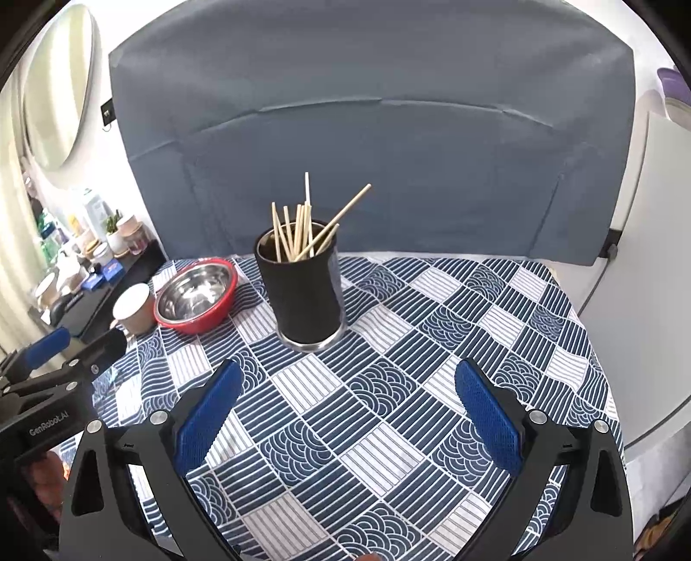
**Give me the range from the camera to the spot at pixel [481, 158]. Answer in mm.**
383 mm.

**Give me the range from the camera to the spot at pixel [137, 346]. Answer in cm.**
40.8 cm.

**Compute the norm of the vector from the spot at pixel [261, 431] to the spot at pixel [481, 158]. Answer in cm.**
55.1 cm.

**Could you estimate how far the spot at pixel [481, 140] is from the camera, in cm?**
36.0 cm.

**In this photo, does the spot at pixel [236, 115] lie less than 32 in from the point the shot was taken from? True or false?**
True.

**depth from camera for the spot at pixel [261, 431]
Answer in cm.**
30.0 cm.

